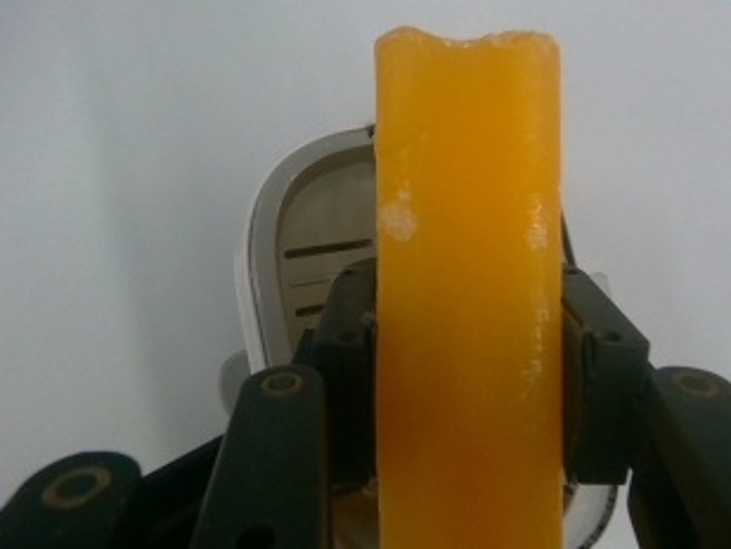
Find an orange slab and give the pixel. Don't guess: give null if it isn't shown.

(469, 299)

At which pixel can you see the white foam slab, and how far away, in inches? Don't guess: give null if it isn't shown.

null

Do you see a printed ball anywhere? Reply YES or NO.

NO

